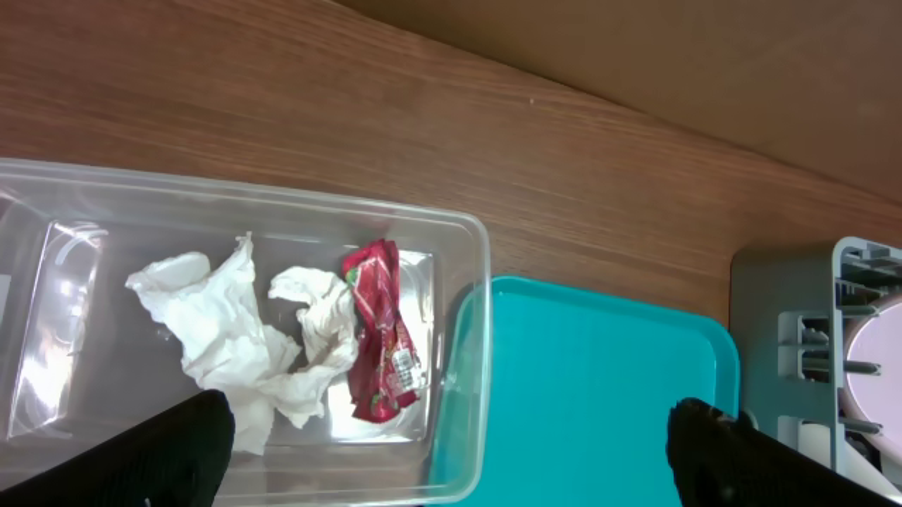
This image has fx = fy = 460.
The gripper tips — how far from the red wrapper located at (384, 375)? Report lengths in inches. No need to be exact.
10 inches

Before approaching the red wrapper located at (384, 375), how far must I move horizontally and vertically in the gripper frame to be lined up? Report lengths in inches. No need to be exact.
left 2 inches, down 6 inches

